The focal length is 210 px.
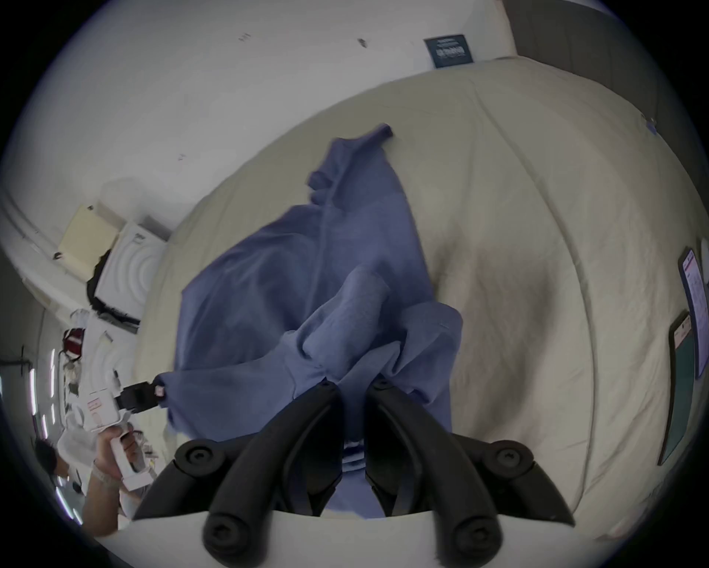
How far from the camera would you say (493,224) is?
0.167 meters

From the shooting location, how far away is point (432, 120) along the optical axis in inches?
10.67

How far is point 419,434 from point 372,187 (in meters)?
0.255

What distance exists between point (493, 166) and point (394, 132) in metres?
0.192

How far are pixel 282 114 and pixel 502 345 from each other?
3.290 ft

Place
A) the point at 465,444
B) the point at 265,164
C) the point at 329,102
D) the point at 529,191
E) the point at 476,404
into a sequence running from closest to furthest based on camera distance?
the point at 465,444, the point at 476,404, the point at 529,191, the point at 265,164, the point at 329,102

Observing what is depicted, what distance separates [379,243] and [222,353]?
0.839 ft

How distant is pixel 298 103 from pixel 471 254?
896 millimetres

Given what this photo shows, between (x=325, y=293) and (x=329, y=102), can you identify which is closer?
(x=325, y=293)

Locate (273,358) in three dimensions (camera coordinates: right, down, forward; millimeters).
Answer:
(-86, 79, 204)

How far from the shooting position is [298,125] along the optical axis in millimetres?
656

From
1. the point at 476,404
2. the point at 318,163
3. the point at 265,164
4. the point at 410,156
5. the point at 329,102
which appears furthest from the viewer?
the point at 329,102

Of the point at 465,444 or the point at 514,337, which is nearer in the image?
the point at 465,444

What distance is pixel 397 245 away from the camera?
0.198 metres

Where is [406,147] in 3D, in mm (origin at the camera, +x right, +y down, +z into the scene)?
(78, -203, 266)

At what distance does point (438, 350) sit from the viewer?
12.5 centimetres

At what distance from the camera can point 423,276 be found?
17.4 cm

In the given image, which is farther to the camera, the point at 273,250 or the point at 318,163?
the point at 318,163

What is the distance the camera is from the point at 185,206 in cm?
97.2

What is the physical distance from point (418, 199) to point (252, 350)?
0.862ft

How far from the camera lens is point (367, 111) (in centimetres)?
40.2

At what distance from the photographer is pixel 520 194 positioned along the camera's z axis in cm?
16.1

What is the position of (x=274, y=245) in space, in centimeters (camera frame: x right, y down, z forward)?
(-11.1, -5.3, 27.4)
